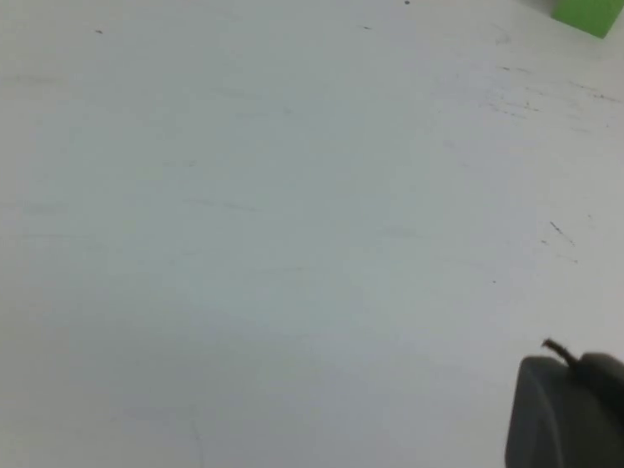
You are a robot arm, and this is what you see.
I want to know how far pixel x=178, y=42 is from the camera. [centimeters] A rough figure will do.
Approximately 36 centimeters.
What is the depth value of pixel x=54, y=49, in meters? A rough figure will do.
Pixel x=54, y=49 sits about 0.33 meters away.
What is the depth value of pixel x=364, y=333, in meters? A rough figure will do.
Roughly 0.26 meters from the viewpoint.
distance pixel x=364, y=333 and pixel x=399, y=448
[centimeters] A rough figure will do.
4 centimeters or so.
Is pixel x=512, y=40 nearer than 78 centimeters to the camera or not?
Yep.
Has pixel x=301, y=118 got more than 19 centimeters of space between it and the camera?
Yep.
